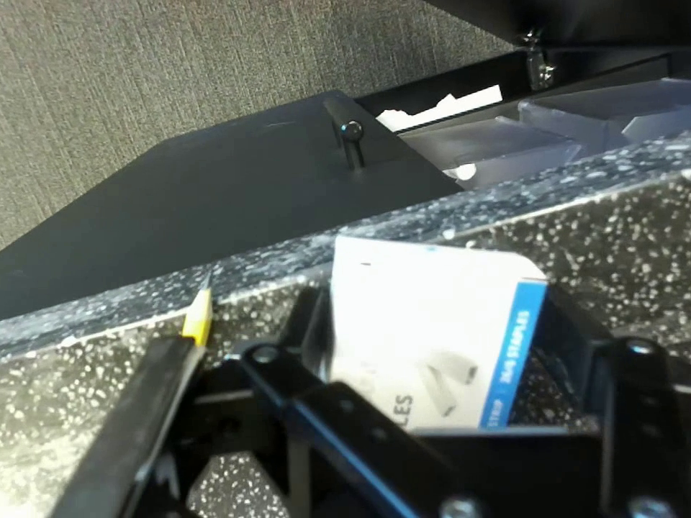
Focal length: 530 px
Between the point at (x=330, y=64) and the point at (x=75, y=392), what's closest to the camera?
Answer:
It's the point at (x=75, y=392).
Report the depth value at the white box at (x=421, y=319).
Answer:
15.2 centimeters.
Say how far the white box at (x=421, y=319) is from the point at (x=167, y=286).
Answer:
Approximately 8.7 centimeters.
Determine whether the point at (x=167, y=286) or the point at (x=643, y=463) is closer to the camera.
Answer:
The point at (x=643, y=463) is closer.
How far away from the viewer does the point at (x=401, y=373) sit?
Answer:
The point at (x=401, y=373) sits about 15.7 centimeters away.
